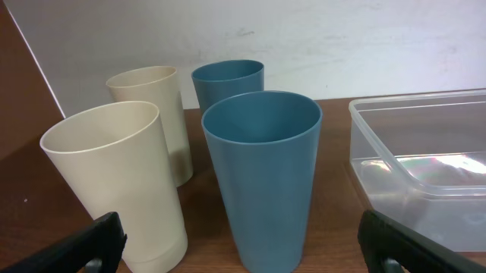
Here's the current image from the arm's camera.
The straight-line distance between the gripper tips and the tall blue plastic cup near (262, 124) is 15 cm.
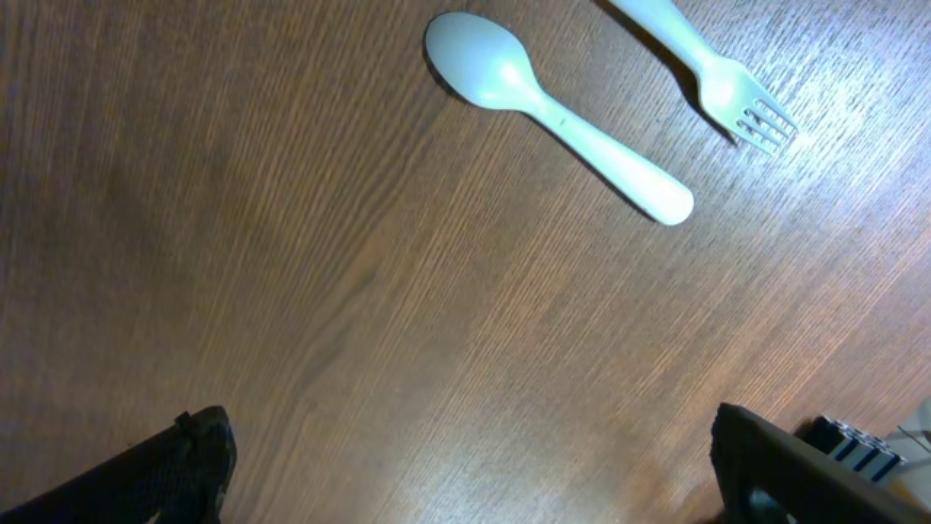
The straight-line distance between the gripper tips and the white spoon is 17 cm.
